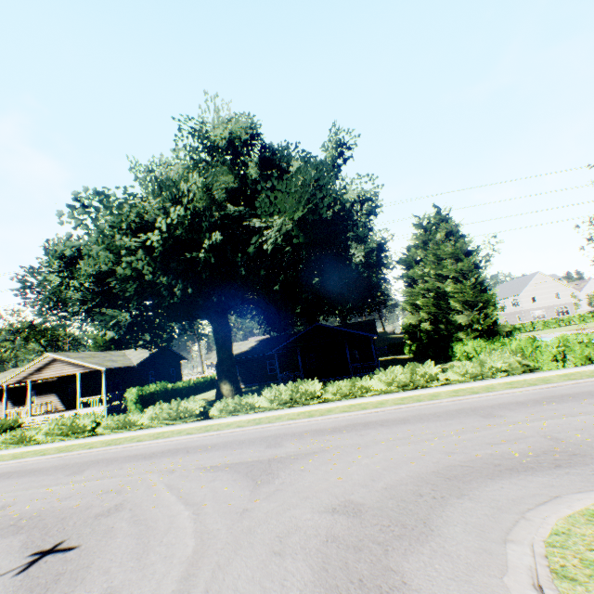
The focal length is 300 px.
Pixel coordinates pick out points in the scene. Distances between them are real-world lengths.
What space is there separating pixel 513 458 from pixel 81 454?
18228 mm

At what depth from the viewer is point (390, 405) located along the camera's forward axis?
47.4 ft

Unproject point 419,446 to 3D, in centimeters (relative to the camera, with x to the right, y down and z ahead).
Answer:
(365, 448, 888)

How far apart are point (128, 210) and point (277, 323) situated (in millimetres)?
14431

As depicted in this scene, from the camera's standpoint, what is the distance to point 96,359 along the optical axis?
29875 mm

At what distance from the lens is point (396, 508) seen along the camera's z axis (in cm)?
592

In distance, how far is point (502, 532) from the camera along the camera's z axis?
15.7 ft

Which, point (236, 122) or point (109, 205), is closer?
point (109, 205)

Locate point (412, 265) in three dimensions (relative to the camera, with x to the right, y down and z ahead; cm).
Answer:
(1716, -462, 4409)

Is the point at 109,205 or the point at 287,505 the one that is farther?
the point at 109,205

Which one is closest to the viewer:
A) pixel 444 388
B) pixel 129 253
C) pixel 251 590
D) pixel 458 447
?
pixel 251 590

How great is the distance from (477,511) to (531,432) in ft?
15.7

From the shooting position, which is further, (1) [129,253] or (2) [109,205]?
(1) [129,253]

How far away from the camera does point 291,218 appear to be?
56.3 ft

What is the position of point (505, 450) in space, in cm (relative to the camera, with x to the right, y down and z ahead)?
(544, 401, 776)

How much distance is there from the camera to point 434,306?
34562 mm

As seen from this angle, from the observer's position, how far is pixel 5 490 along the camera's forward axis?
1098 centimetres

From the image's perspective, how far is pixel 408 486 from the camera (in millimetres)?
6668

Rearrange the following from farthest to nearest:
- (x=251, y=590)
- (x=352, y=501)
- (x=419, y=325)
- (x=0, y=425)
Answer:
(x=419, y=325)
(x=0, y=425)
(x=352, y=501)
(x=251, y=590)

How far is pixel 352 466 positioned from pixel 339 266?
633 inches

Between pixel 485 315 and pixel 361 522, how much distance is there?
28.2m

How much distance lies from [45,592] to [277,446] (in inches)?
275

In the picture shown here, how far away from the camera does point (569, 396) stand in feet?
38.0
